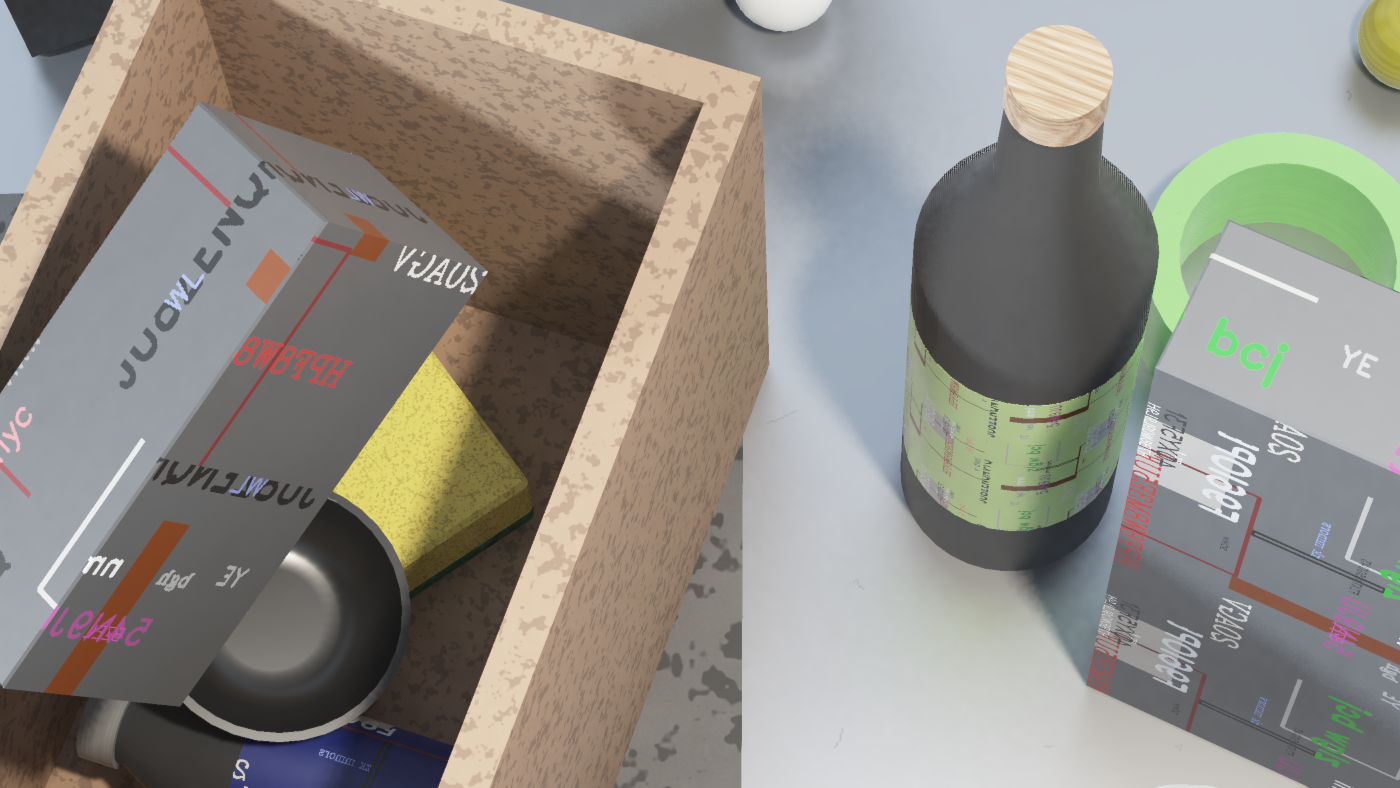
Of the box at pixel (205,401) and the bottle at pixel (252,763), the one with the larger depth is the bottle.
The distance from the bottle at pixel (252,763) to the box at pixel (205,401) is 0.224 meters.
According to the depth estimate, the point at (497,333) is 1.314 meters from the camera.
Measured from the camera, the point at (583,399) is 1.303 meters away.
